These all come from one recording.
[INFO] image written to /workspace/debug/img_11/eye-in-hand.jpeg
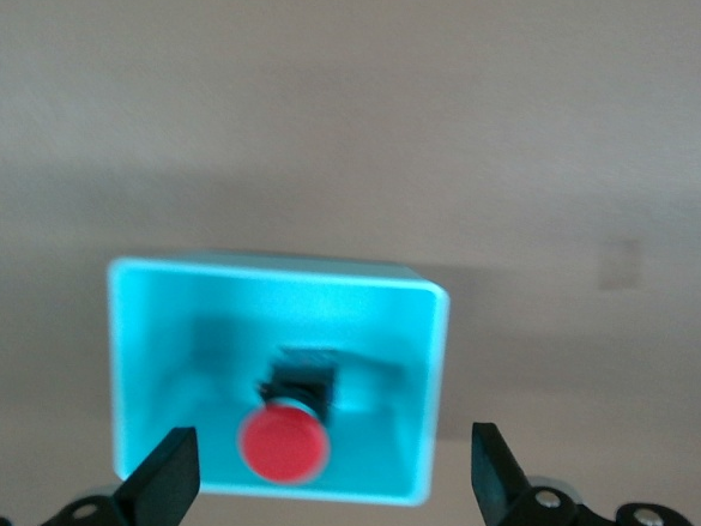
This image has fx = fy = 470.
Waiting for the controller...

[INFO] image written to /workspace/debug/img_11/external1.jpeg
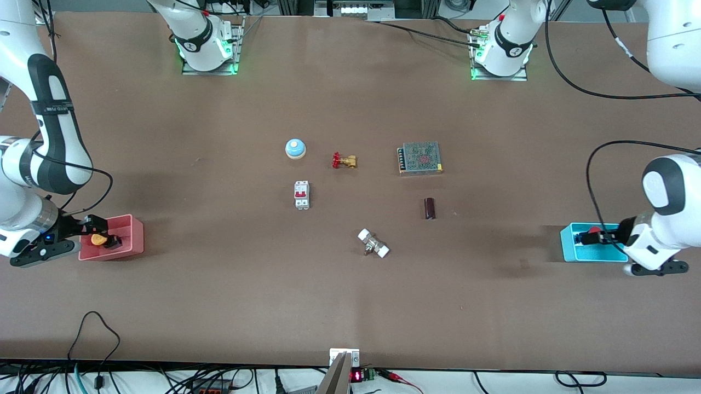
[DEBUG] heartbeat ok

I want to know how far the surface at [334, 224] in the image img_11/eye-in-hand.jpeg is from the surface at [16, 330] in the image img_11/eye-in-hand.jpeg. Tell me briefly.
About 20.4 centimetres, straight-line.
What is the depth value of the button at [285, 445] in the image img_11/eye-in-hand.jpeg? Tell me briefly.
The button at [285, 445] in the image img_11/eye-in-hand.jpeg sits about 20.7 centimetres away.
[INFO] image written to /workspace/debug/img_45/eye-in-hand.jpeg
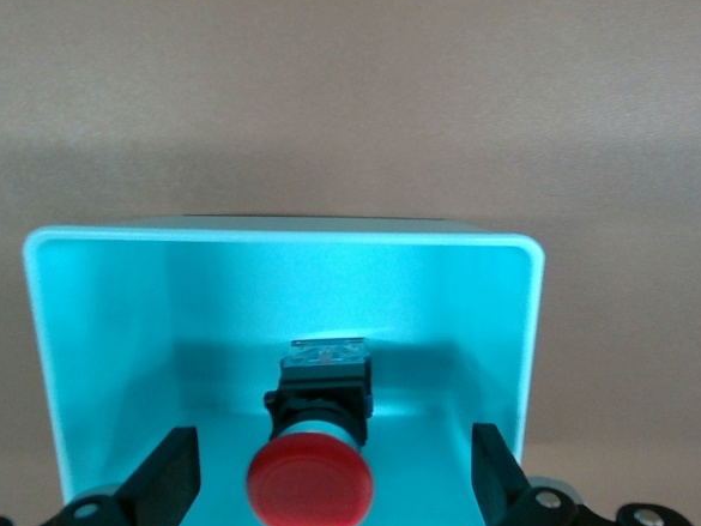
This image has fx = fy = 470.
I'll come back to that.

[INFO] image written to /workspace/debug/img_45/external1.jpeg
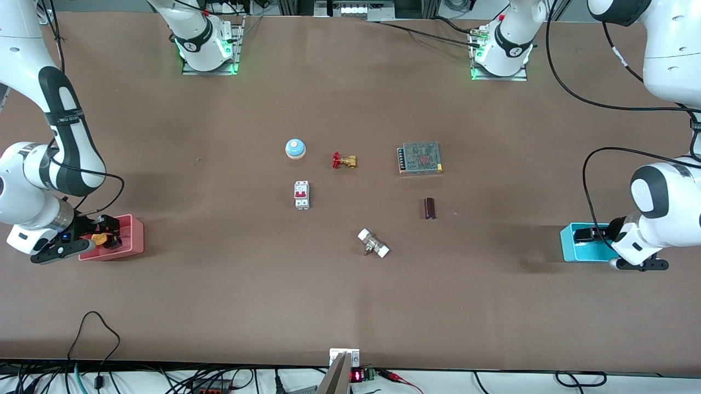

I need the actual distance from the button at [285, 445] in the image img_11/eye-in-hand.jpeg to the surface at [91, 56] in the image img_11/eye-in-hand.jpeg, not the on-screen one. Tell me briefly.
Just about 22.6 centimetres.
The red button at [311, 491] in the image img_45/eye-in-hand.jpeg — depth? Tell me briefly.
The depth is 13.9 centimetres.
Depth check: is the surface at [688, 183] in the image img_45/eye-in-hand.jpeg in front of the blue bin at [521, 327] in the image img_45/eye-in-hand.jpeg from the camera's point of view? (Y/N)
N.
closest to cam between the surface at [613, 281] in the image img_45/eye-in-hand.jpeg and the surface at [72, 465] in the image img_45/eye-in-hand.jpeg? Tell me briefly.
That would be the surface at [72, 465] in the image img_45/eye-in-hand.jpeg.
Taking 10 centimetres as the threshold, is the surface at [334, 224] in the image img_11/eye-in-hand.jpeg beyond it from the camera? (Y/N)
Y.
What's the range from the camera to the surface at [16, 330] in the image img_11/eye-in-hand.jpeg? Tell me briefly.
That's 28.5 centimetres.
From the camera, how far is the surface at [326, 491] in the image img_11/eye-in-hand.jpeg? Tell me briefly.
I'd say 22.7 centimetres.
